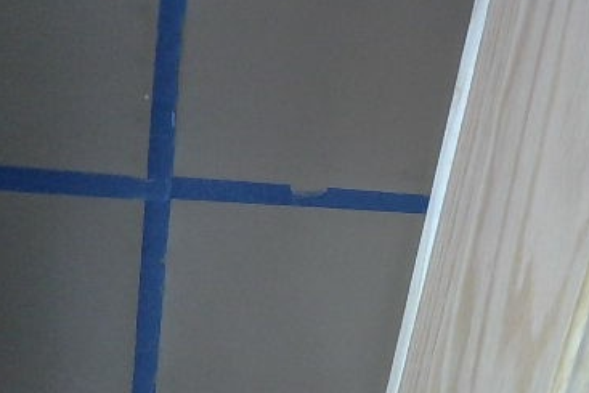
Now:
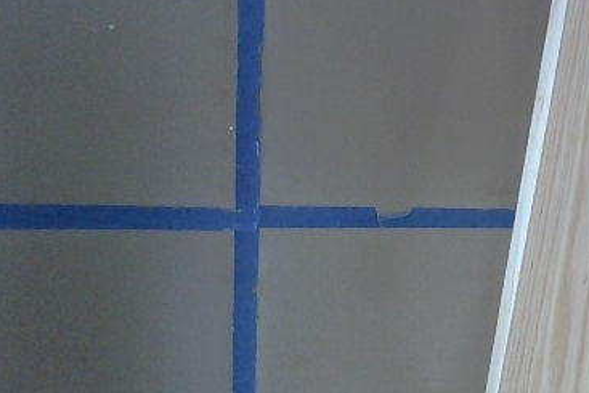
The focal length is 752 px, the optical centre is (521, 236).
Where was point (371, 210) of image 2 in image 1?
[286, 188]
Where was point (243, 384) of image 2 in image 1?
[145, 353]
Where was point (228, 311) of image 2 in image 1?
[134, 280]
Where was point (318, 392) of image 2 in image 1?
[222, 364]
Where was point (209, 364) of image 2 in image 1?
[111, 332]
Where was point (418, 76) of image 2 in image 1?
[339, 60]
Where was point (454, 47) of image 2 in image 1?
[377, 35]
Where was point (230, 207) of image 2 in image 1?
[141, 177]
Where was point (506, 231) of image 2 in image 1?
[415, 216]
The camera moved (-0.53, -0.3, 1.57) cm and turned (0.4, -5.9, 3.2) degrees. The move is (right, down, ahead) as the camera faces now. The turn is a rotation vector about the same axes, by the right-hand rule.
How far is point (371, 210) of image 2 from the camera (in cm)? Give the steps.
In image 1: (286, 188)
Lens distortion: small
With the camera's turn undone = (286, 188) rotated by (-0.4, 5.9, -3.2) degrees = (367, 205)
Parallax in y = 205 - 210 = -5 px, too small to triangulate
Estimated depth: about 33.6 cm
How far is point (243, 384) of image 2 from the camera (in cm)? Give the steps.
In image 1: (145, 353)
Lens distortion: small
With the camera's turn undone = (145, 353) rotated by (-0.4, 5.9, -3.2) degrees = (244, 371)
Parallax in y = 371 - 384 = -13 px
Pixels from centre = 371 - 236 = 135 px
Depth = (focal length * move down - pixels from centre * move ahead) / parallax = (752 * (-0.3) - 135 * 1.57) / (-13) = (-225.6 - 211.95) / (-13) = -437.55 / (-13) = 33.7 cm
